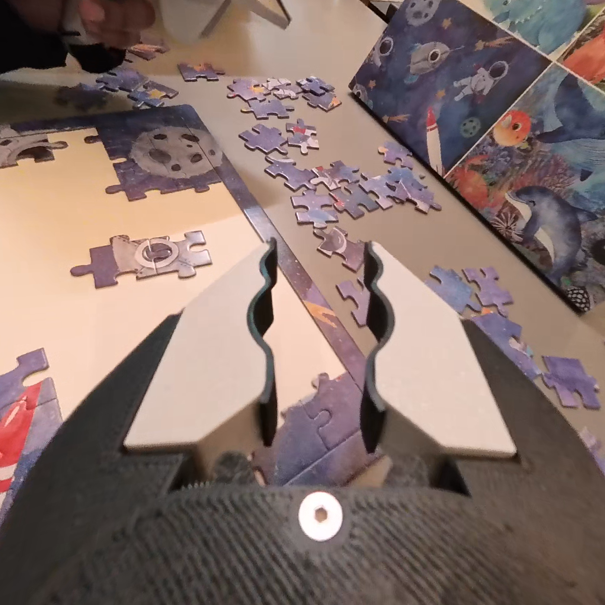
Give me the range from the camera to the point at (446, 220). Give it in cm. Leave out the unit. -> 27.3
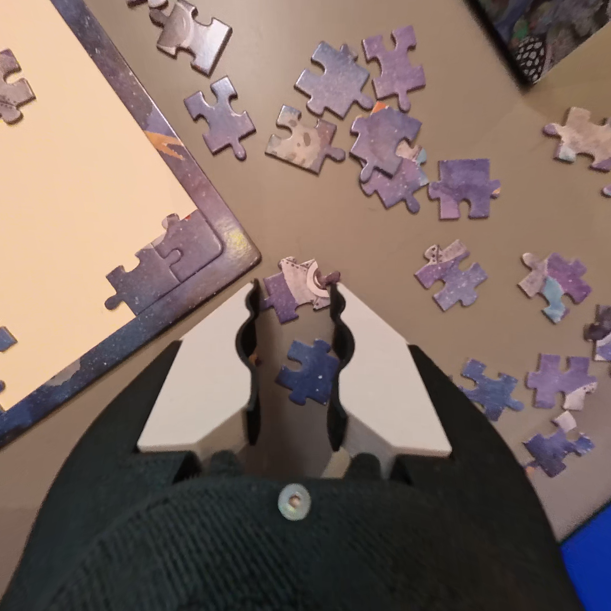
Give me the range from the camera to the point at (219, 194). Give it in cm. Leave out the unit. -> 15.2
